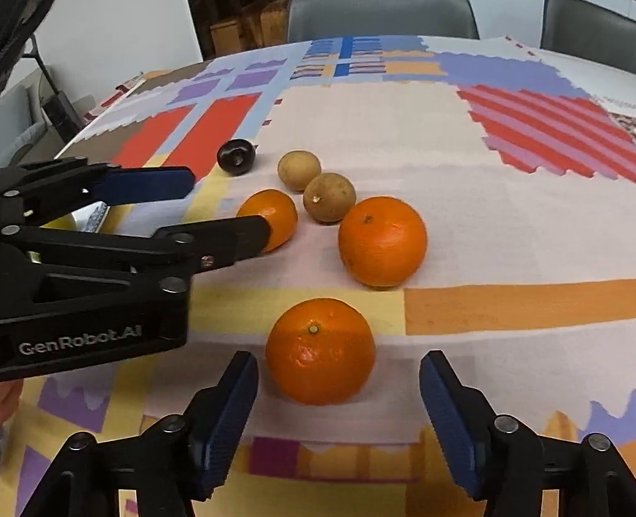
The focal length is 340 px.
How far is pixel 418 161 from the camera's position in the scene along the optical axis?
222 millimetres

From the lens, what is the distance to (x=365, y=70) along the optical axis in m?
0.370

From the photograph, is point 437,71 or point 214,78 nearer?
point 437,71

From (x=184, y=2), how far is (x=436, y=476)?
1.398 metres

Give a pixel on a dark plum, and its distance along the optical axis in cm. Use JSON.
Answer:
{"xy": [234, 156], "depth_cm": 22.8}

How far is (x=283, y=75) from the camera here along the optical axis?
15.59 inches

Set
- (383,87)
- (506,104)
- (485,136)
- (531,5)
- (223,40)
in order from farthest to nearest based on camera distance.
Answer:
1. (223,40)
2. (531,5)
3. (383,87)
4. (506,104)
5. (485,136)

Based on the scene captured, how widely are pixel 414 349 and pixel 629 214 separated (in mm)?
193

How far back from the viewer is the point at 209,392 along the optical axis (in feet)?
0.290

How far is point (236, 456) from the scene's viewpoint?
0.114 meters

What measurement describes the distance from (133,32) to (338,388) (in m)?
1.851

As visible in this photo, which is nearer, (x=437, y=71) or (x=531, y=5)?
(x=437, y=71)

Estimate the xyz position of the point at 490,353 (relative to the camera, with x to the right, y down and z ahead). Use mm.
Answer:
(72, 40, 126)

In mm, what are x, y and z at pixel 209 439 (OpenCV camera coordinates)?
(-27, 43, 71)

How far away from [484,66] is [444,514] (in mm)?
478

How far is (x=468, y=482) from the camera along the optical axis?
63 millimetres

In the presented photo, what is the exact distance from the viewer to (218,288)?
0.564ft

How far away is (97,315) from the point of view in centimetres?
6.9
